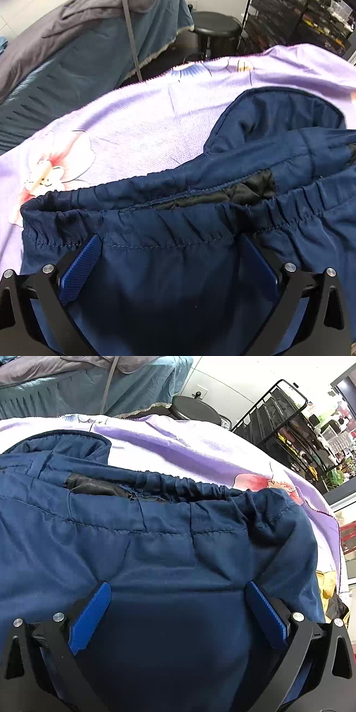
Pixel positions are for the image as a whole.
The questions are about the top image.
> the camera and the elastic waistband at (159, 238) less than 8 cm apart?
no
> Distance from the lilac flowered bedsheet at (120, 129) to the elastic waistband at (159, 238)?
~11.5 cm
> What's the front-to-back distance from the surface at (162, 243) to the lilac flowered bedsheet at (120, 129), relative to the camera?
It's 5.9 cm farther away.
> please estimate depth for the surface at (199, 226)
Approximately 9.7 cm.
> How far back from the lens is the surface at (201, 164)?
Roughly 10.2 cm from the viewpoint.
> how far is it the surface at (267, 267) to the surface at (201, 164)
Estimated: 6.9 cm.
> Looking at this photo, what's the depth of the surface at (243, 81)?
Close to 17.8 cm.
